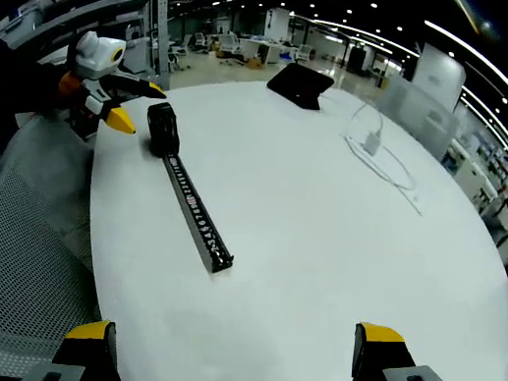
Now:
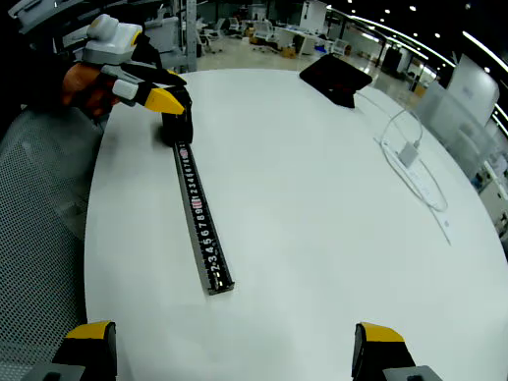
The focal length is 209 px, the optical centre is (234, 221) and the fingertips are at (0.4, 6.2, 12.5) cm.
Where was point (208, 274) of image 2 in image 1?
[210, 254]
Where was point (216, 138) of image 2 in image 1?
[199, 149]
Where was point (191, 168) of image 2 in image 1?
[182, 173]
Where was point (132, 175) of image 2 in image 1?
[128, 183]
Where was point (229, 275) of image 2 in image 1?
[228, 253]
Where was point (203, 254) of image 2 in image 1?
[203, 239]
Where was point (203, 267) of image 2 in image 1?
[205, 249]
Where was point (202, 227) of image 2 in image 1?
[199, 218]
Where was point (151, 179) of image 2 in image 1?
[147, 185]
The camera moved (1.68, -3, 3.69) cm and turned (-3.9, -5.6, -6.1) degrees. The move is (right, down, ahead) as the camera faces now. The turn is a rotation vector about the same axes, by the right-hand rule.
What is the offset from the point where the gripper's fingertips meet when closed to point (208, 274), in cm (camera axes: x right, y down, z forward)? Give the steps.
Same point in image 1: (210, 254)
Lens distortion: small
Without the rotation = (210, 254) rotated by (3.9, 5.6, 6.1) degrees = (228, 238)
Shift in y = 238 − 274 = -36 px
Pixels from centre = 238 − 221 = 17 px
Depth = (focal length × move down − pixels from centre × move ahead) ÷ shift = (209 × (-3) − 17 × 3.69) ÷ (-36) = (-627 − 62.73) ÷ (-36) = -689.73 ÷ (-36) = 19.2 cm
Right of the camera = (x − centre x) × depth ÷ focal length = (208 − 234) × 19.2 ÷ 209 = -2.4 cm
Down from the camera = (y − centre y) × depth ÷ focal length = (274 − 221) × 19.2 ÷ 209 = 4.9 cm
Offset = (right, down, depth) − fingertips = (-2.4, 4.9, 19.2) − (0.4, 6.2, 12.5) = (-2.8, -1.3, 6.7) cm
Between the fingers? no
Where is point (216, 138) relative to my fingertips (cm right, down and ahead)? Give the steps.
Same point in image 1: (199, 149)
Lens distortion: small
Without the rotation = (199, 149) rotated by (3.9, 5.6, 6.1) degrees = (228, 131)
Shift in x = 228 − 216 = 12 px
Pixels from centre = 228 − 234 = -6 px
Depth = (focal length × move right − pixels from centre × move ahead) ÷ shift = (209 × 1.68 − (-6) × 3.69) ÷ 12 = (351.12 − (-22.14)) ÷ 12 = 373.26 ÷ 12 = 31.1 cm
Right of the camera ≈ -2.8 cm
Down from the camera ≈ -13.2 cm
Offset = (right, down, depth) − fingertips = (-2.8, -13.2, 31.1) − (0.4, 6.2, 12.5) = (-3.2, -19.4, 18.6) cm
Between the fingers? no
